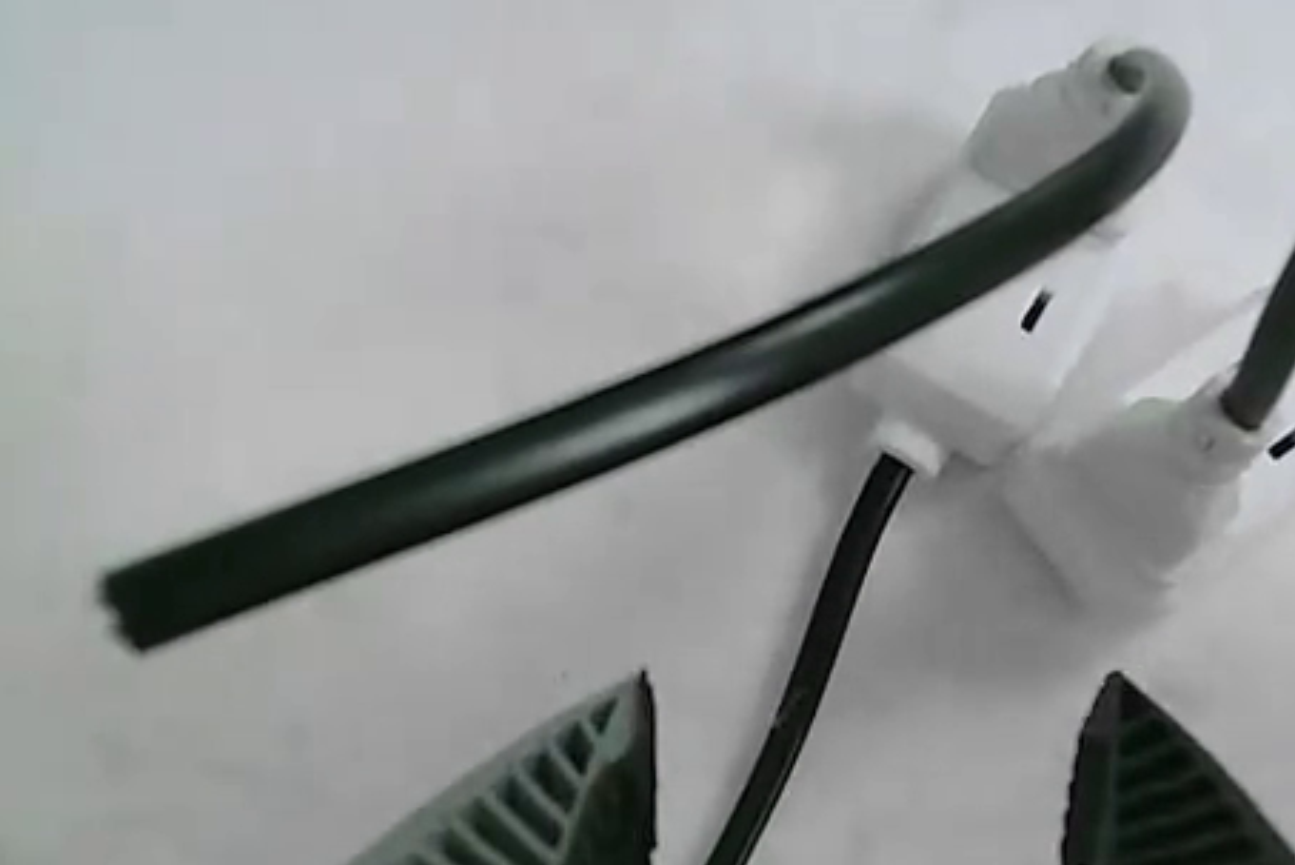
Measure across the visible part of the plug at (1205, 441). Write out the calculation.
Actual span ≈ 2.7 cm
Opposite edges: (1155, 372), (1267, 526)
Apparent span = sqrt((1267 - 1155)^2 + (526 - 372)^2) = 190 px
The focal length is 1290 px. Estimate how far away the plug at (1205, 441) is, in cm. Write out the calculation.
Distance = focal length * actual span / apparent span = 1290 * 2.7 / 190 = 18.3 cm
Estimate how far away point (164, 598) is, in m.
0.078
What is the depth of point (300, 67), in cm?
22.1
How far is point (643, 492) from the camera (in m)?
0.202
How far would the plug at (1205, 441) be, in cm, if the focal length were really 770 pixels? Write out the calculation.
Distance = focal length * actual span / apparent span = 770 * 2.7 / 190 = 10.9 cm
